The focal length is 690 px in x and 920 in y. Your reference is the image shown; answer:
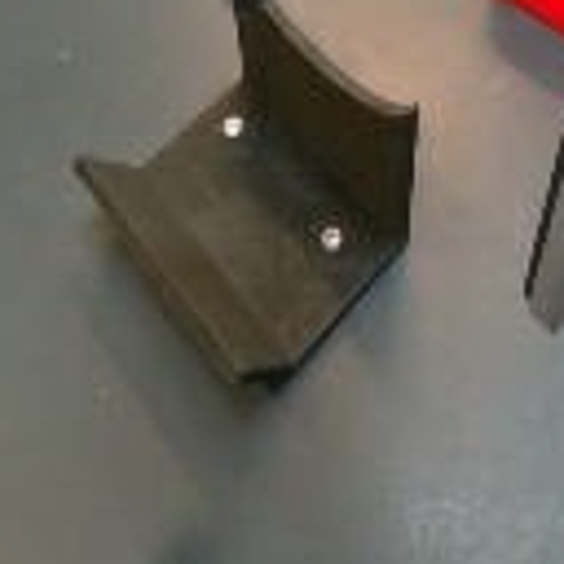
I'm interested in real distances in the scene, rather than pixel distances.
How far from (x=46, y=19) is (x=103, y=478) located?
22.8cm

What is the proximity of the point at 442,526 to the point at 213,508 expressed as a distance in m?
0.096

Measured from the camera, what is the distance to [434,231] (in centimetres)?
34.1

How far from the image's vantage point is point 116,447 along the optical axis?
1.023ft

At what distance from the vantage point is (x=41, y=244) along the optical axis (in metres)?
0.360

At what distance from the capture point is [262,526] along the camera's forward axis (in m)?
0.291

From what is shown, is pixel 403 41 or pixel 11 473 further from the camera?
pixel 403 41

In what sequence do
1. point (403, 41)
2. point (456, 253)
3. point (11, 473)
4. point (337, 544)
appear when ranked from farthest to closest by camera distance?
point (403, 41), point (456, 253), point (11, 473), point (337, 544)

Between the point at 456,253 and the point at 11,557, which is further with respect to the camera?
the point at 456,253

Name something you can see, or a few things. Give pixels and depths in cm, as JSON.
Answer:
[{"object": "fixture", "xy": [270, 218], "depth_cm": 34.4}]

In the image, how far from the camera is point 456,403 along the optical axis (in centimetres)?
30.3

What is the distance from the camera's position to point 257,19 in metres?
0.339

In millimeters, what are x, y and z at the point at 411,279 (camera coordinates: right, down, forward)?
(64, -1, 331)

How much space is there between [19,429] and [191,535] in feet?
0.288

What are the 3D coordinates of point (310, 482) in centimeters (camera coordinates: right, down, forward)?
(1.3, 6.4, 29.6)

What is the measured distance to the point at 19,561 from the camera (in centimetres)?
29.6

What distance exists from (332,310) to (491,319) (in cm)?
7.5

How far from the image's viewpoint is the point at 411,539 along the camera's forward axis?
0.282 m
